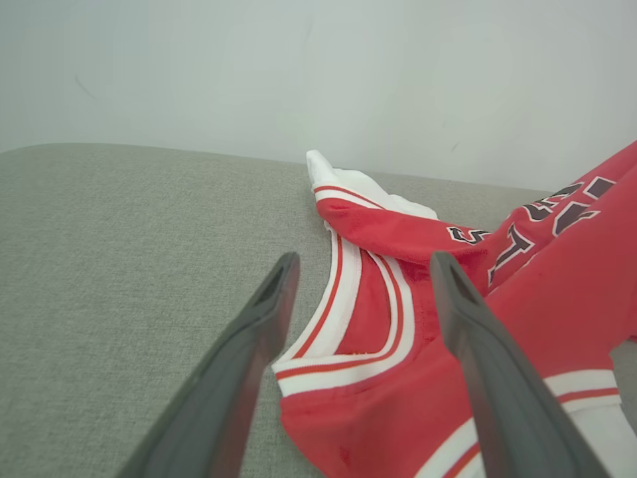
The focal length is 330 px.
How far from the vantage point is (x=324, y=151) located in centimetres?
55.8

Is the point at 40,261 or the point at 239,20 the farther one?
the point at 239,20

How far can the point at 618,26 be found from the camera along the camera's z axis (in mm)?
428

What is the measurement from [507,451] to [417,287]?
6.58 inches

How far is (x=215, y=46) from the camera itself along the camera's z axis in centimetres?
47.4

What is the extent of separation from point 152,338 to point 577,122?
0.693 metres

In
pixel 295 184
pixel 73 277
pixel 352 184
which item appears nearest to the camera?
pixel 73 277

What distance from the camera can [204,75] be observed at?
495mm

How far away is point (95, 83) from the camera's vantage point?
19.69 inches

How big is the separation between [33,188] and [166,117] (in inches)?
10.42

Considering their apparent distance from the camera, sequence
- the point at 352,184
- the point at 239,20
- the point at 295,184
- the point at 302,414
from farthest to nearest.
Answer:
the point at 239,20, the point at 295,184, the point at 352,184, the point at 302,414

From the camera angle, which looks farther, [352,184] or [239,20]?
[239,20]

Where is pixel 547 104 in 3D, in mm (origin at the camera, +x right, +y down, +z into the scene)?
(387, -231, 499)

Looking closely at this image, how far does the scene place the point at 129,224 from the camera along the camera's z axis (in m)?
0.263

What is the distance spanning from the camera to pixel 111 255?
23.4cm

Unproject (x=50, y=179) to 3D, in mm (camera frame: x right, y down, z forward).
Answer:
(-248, -55, 322)

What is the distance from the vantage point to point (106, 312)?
0.197 m

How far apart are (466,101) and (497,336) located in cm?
54.2

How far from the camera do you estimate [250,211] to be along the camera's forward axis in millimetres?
286

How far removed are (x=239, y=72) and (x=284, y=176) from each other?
9.46 inches

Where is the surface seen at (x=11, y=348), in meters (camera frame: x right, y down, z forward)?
(-0.162, 0.058, 0.178)

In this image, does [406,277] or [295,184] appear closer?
[406,277]

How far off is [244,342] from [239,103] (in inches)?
20.03
